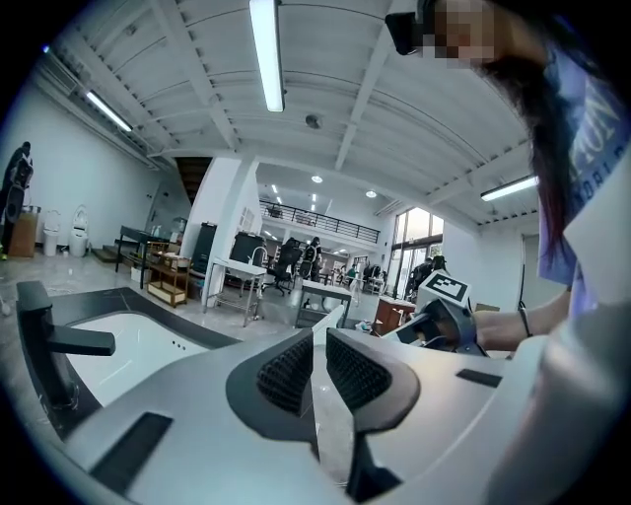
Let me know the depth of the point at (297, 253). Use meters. approximately 3.01 m
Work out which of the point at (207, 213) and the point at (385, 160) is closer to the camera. the point at (385, 160)
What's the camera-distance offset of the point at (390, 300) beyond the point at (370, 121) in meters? approximately 0.89 m
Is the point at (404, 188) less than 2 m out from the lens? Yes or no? no
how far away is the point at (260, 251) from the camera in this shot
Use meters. approximately 2.48 m
